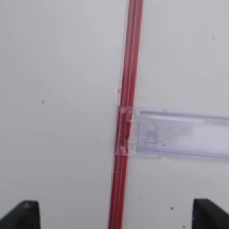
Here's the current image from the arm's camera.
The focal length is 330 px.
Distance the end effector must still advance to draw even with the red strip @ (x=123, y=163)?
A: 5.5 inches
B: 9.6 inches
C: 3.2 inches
A: 5.5 inches

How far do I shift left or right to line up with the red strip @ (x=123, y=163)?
Right: 0.3 inches.

